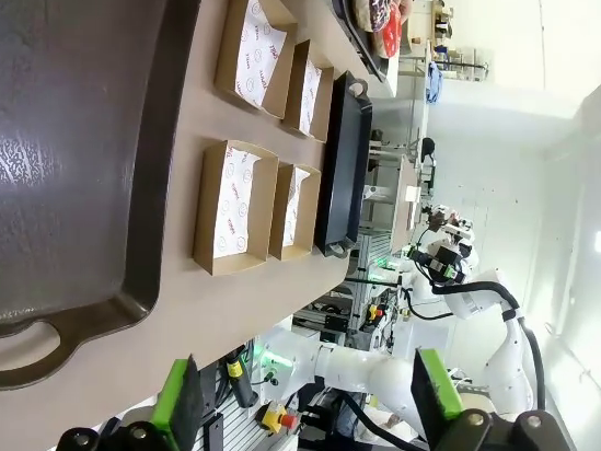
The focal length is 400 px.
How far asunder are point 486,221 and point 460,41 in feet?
7.470

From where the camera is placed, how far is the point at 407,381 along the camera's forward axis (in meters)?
0.834

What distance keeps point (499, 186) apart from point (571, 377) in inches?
101.54

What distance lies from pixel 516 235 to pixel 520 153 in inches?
41.26

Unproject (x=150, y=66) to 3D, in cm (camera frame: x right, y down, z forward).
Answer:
(-12.8, -13.6, 30.4)

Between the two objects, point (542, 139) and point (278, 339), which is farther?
point (542, 139)

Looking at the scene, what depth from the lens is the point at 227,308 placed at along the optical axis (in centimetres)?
49.8

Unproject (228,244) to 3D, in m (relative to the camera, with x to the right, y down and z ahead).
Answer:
(-0.088, 0.023, 0.480)

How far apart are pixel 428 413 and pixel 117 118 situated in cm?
29.1

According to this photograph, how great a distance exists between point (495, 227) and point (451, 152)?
3.627ft

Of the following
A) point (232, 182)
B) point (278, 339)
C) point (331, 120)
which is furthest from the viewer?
point (278, 339)

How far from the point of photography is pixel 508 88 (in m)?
3.771

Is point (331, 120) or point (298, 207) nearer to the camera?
point (298, 207)

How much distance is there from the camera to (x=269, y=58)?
19.64 inches

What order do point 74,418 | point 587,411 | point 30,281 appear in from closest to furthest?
1. point 30,281
2. point 74,418
3. point 587,411

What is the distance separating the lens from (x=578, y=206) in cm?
342.9

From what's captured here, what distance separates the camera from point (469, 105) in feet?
12.864

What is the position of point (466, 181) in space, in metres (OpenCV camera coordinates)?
(2.107, -0.569, 4.717)

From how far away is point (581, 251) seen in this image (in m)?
3.206

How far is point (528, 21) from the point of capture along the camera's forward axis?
12.389 feet

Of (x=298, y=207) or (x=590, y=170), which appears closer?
(x=298, y=207)

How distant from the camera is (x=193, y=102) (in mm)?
377

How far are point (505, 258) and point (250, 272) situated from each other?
4907 millimetres
